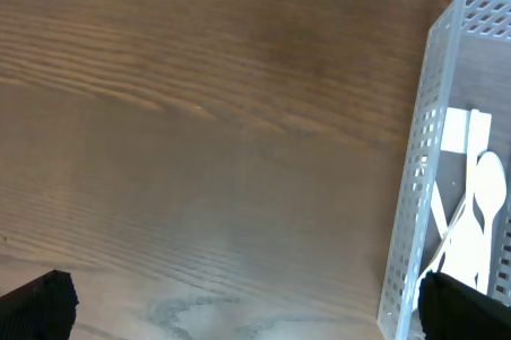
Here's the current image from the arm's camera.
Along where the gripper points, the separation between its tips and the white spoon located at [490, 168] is 25.8 cm.
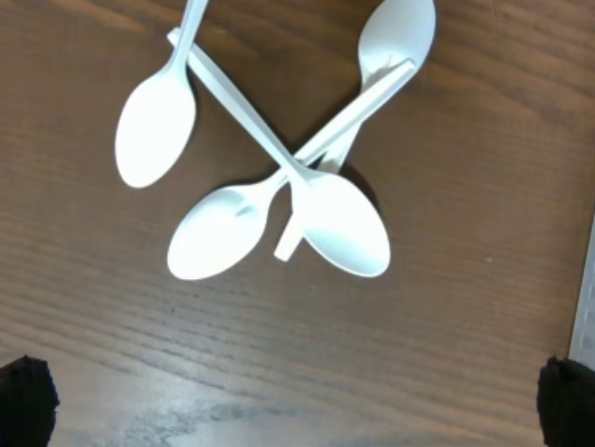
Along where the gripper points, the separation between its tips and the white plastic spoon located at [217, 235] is 16.6 cm.
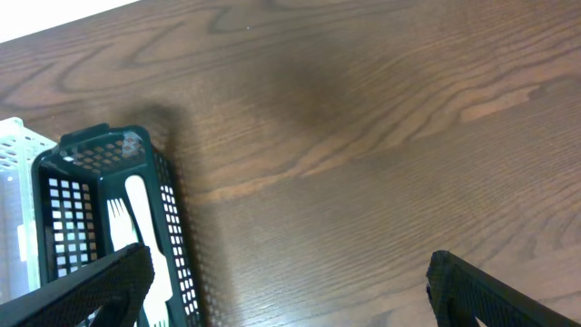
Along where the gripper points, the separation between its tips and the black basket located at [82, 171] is 24.5 cm.
